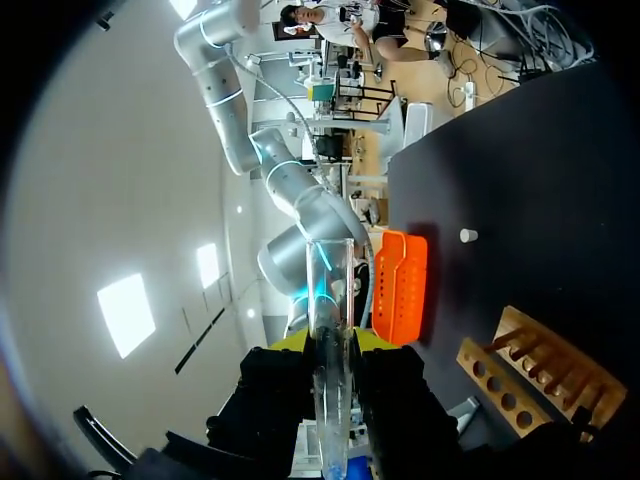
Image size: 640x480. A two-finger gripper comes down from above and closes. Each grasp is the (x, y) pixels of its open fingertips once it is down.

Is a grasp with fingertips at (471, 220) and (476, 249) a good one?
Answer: Yes

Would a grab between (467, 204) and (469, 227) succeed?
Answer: No

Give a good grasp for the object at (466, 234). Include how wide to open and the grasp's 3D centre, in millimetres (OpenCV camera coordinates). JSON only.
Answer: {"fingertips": [[472, 222], [472, 248]], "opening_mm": 41, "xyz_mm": [229, -25, 287]}

